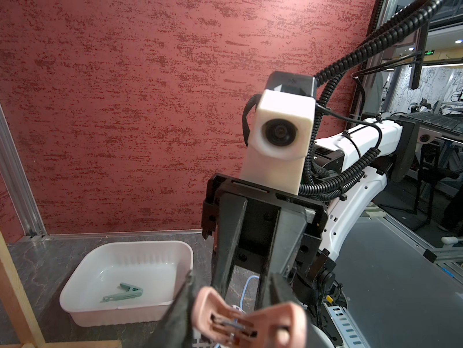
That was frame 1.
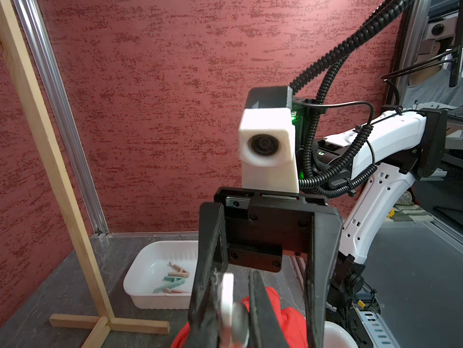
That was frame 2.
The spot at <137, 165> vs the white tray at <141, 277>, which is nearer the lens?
the white tray at <141, 277>
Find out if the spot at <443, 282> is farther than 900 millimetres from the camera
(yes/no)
no
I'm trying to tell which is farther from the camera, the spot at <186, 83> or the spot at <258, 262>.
the spot at <186, 83>
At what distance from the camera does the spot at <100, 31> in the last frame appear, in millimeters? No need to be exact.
545 millimetres
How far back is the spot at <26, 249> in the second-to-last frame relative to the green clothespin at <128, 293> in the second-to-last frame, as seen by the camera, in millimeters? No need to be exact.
99 millimetres
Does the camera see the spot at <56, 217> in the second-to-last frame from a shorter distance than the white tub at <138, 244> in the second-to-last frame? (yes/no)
no
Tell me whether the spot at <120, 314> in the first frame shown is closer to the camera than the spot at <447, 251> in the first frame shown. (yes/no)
yes
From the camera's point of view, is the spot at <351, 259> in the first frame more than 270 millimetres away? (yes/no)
yes
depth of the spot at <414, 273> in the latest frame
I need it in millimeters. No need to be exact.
543 millimetres
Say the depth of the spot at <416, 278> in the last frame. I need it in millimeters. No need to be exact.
526 millimetres
